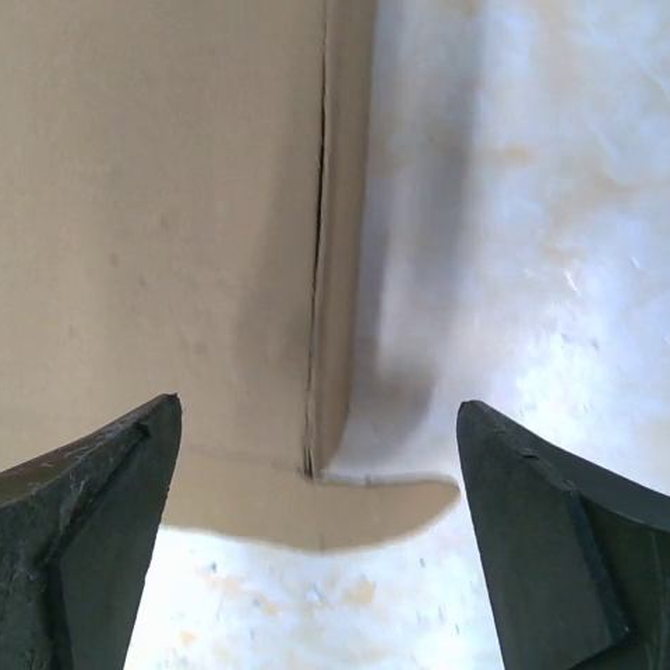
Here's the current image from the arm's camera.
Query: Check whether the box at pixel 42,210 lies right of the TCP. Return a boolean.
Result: False
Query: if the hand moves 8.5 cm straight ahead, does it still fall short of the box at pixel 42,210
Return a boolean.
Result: False
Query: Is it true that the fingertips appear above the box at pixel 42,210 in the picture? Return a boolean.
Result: False
